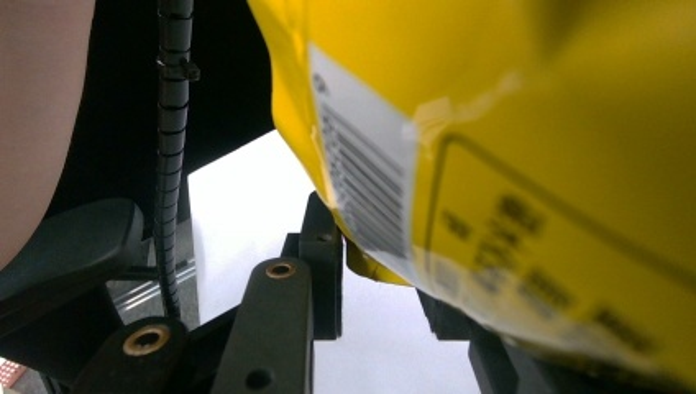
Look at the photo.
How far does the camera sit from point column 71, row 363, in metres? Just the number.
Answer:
0.278
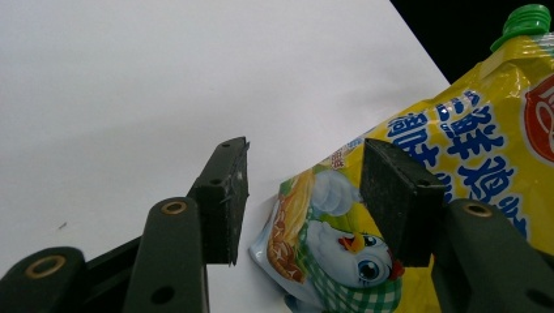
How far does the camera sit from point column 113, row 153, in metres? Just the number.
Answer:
0.179
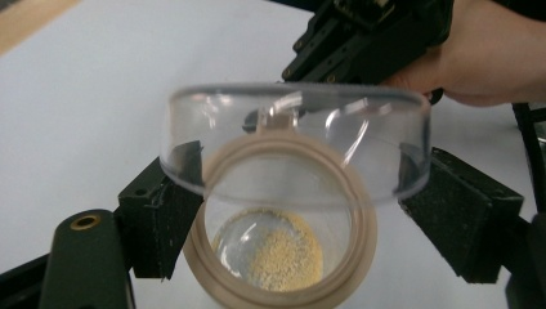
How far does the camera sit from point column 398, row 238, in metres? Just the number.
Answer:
0.208
